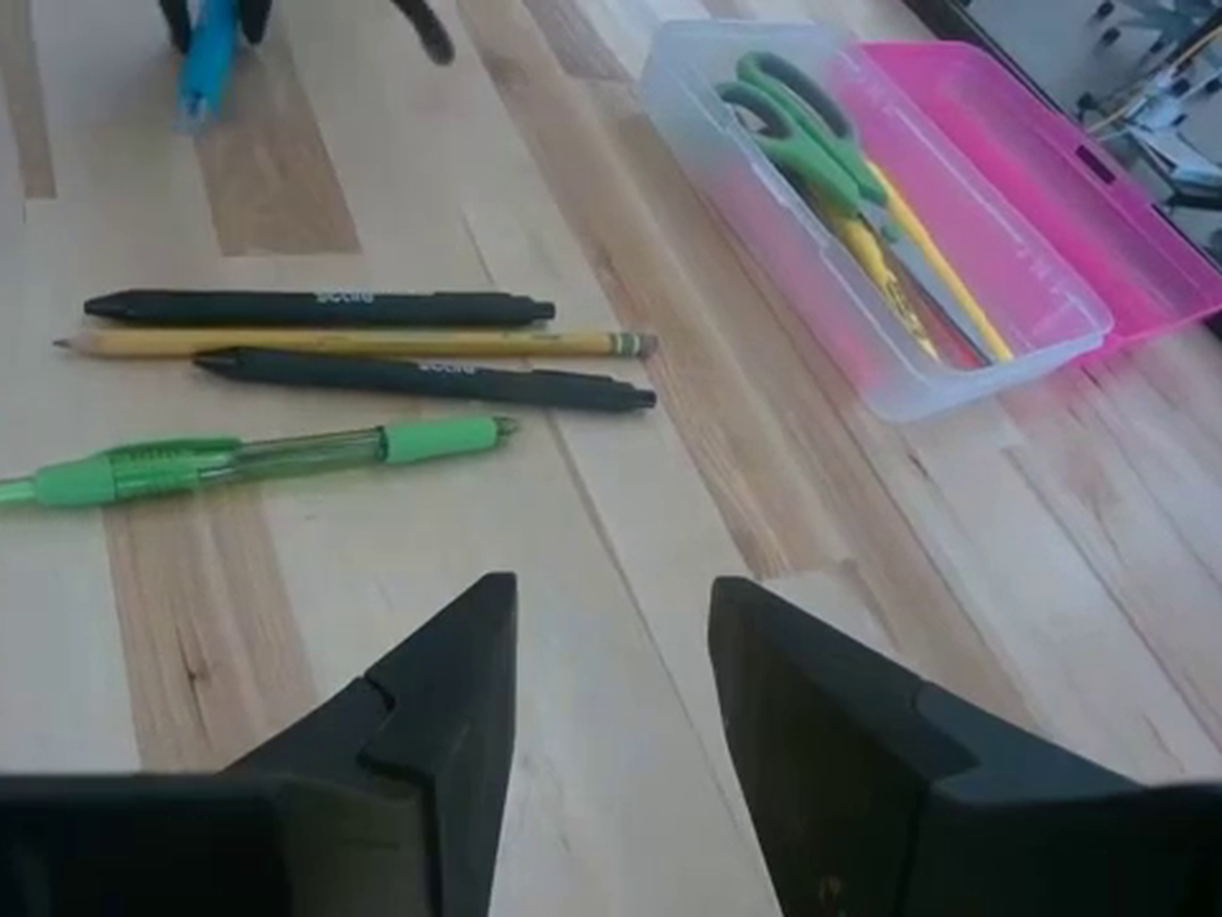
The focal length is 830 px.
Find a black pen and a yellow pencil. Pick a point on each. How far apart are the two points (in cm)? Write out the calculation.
Black pen: at (245, 365), depth ~ 23.6 cm
Yellow pencil: at (98, 342), depth ~ 22.8 cm
Gap in the image plane ~ 3.9 cm
Depth gap = 23.6 - 22.8 = 0.8 cm
Straight-line distance = sqrt(gap in the image plane**2 + depth gap**2) = sqrt(3.9**2 + 0.8**2) = 4.0 cm
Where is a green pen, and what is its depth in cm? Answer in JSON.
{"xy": [171, 467], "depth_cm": 20.8}
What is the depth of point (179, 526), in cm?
20.9
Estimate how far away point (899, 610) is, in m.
0.28
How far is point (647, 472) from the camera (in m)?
0.27
